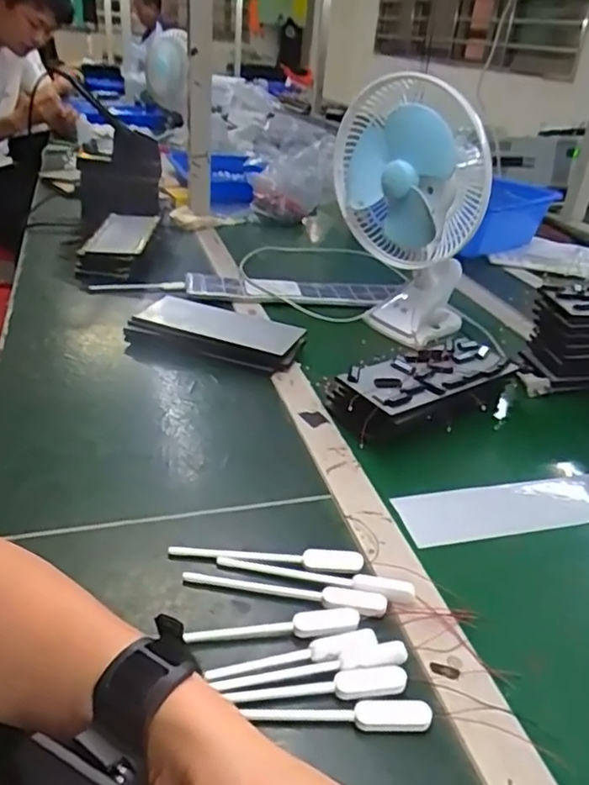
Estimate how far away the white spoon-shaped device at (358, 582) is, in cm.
45.0
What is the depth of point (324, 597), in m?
0.43
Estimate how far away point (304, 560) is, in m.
0.46
